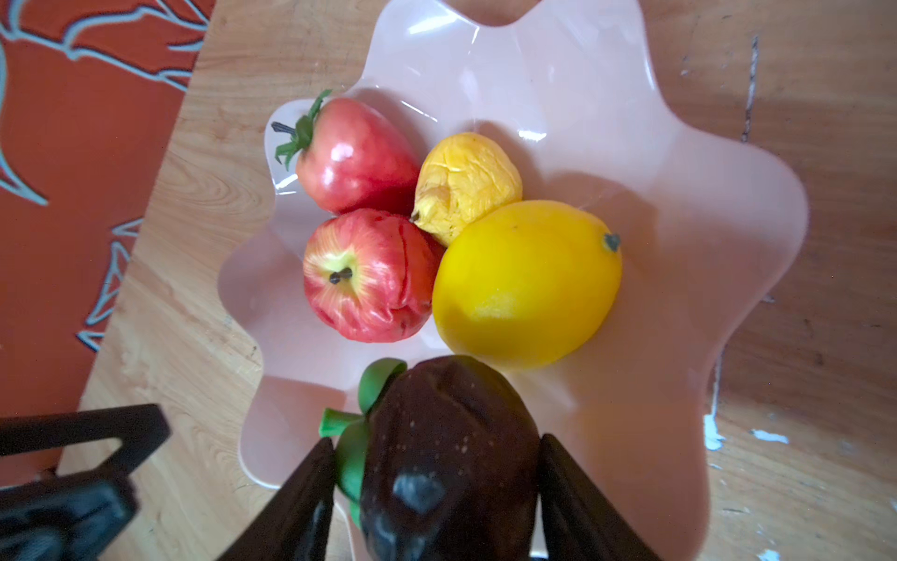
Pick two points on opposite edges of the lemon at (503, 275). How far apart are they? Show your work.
Physical size ≈ 6.6 cm
Edge pixels: (445, 253), (606, 315)
Size in the image = √((606 − 445)² + (315 − 253)²) = 173 px
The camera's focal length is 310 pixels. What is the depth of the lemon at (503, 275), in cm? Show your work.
Distance = focal length × physical size / size in the image = 310 × 6.6 / 173 = 11.8 cm
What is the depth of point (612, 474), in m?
0.106
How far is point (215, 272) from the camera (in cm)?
31.5
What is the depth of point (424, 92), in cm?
18.4
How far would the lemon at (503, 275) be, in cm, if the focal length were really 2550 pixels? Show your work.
Distance = focal length × physical size / size in the image = 2550 × 6.6 / 173 = 97.3 cm
